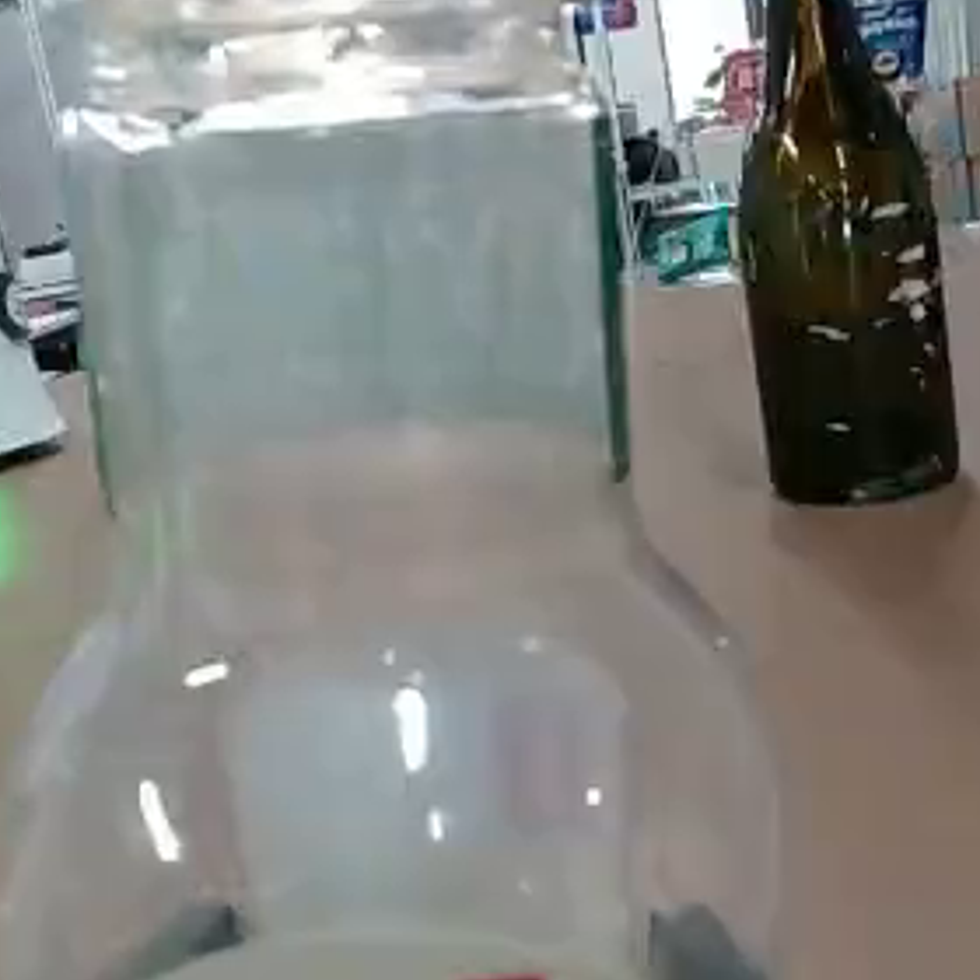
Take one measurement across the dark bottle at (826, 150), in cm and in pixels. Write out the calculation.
True size: about 7.1 cm
Edge pixels: (746, 159), (913, 142)
Size in the image = sqrt((913 - 746)^2 + (159 - 142)^2) = 168 px
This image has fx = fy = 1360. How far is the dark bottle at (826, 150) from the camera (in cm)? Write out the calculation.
Distance from the camera = focal length * true size / size in the image = 1360 * 7.1 / 168 = 57.5 cm
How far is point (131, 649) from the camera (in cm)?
11.2
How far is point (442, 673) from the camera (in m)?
0.10
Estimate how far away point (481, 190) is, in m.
0.11
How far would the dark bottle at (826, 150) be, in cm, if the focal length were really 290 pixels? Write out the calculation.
Distance from the camera = focal length * true size / size in the image = 290 * 7.1 / 168 = 12.3 cm
